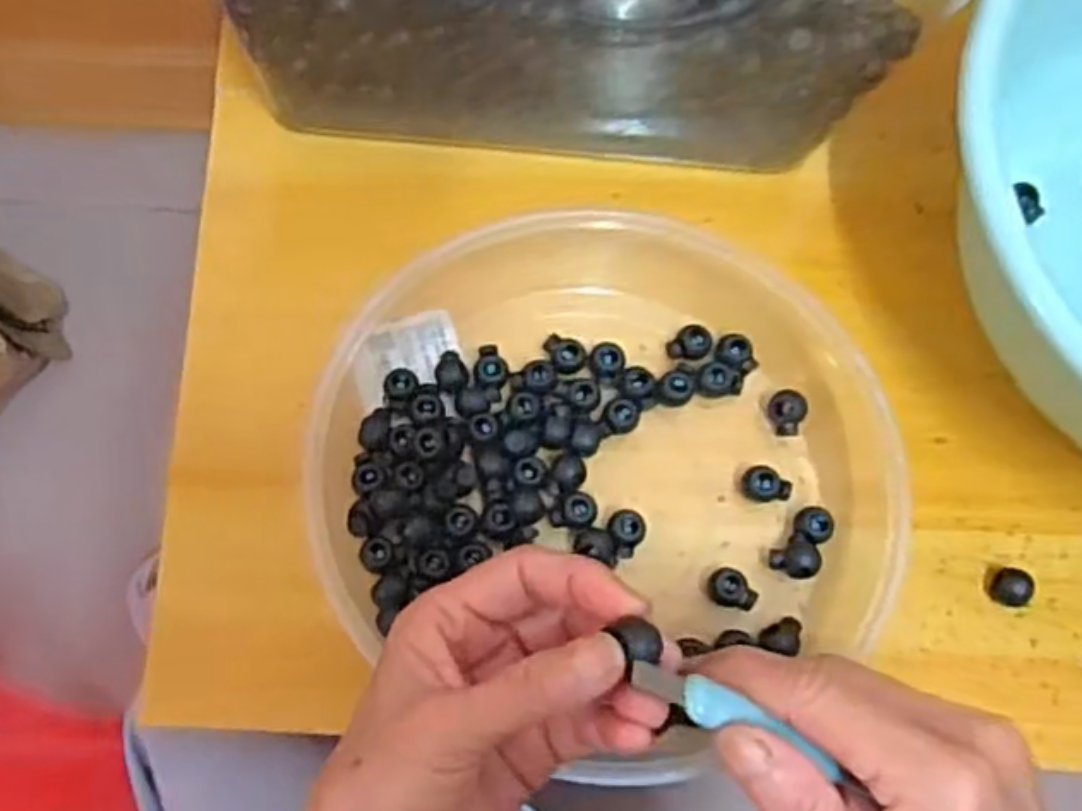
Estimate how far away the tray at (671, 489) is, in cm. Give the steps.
Edges: (304, 447), (904, 447)
Real size ≈ 24.5 cm
Apparent size = 904 - 304 = 600 px
Focal length ≈ 1020 px
Distance = focal length · real size / apparent size = 1020 · 24.5 / 600 = 41.6 cm
